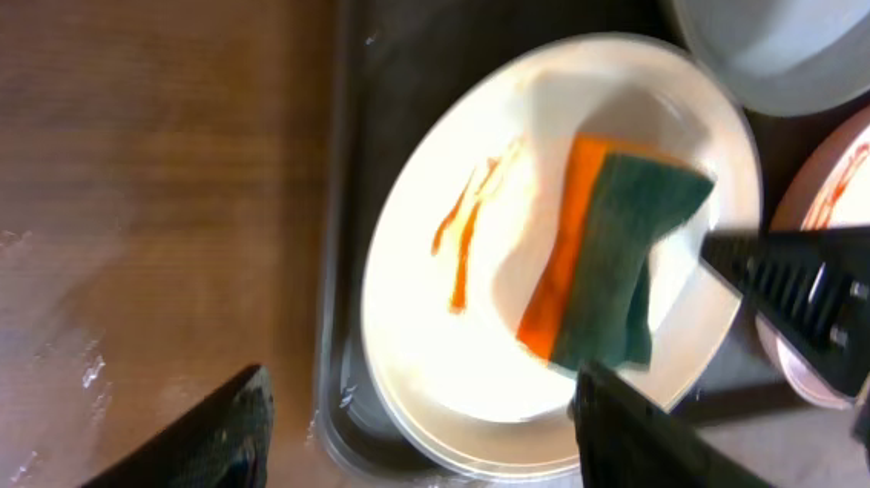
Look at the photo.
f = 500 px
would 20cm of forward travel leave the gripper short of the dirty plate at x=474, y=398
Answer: Nope
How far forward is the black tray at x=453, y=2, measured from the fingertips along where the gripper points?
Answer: About 12.3cm.
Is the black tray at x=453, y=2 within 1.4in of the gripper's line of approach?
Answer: Nope
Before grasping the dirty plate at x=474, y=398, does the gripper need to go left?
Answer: Nope
